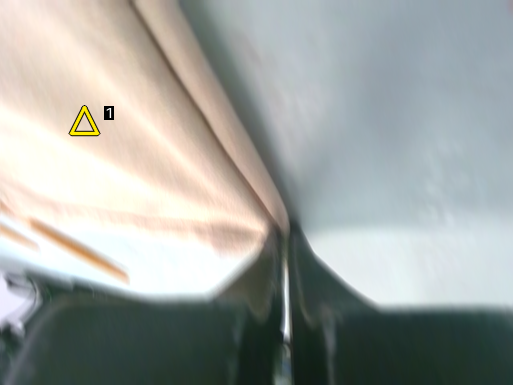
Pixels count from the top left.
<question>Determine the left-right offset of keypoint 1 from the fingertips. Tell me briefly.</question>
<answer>For keypoint 1: 7.9 centimetres left.</answer>
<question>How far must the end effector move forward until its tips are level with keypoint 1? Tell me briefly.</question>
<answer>Roughly 2.6 centimetres.</answer>
